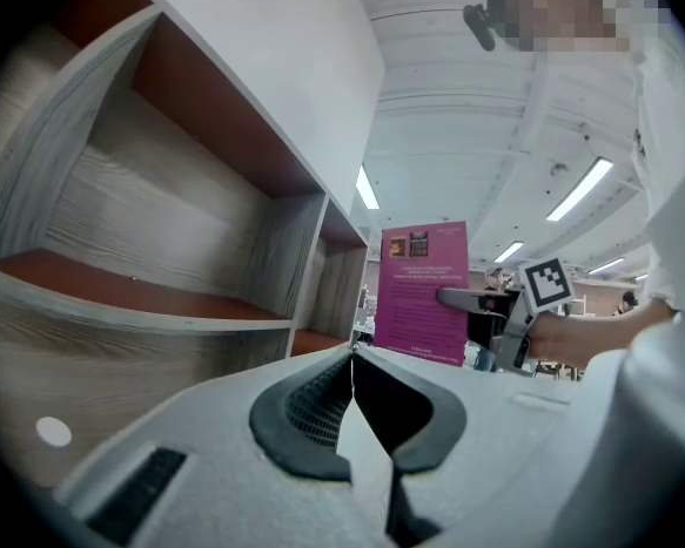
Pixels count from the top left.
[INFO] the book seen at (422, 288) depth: 282 millimetres.
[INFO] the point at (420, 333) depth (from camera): 275 millimetres.
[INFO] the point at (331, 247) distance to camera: 545 millimetres.
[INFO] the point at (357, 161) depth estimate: 674 millimetres.
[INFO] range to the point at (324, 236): 486 millimetres.
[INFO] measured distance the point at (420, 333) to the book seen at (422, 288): 78 millimetres.
